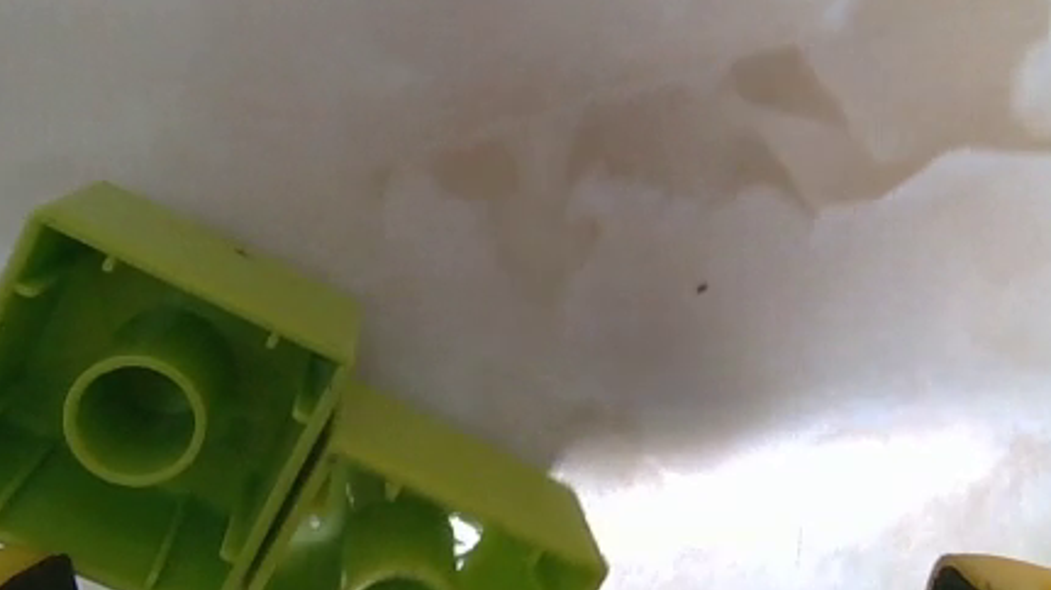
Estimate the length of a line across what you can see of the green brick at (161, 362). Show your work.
Real span ≈ 3.6 cm
Opposite edges: (73, 557), (219, 235)
Apparent span = √((219 - 73)² + (557 - 235)²) = 354 px
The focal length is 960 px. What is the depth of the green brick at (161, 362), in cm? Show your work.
Distance = focal length × real span / apparent span = 960 × 3.6 / 354 = 9.8 cm
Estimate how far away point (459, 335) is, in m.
0.11
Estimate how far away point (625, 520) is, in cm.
12.2
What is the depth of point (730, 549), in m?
0.12
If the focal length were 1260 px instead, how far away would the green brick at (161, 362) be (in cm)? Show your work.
Distance = focal length × real span / apparent span = 1260 × 3.6 / 354 = 12.8 cm
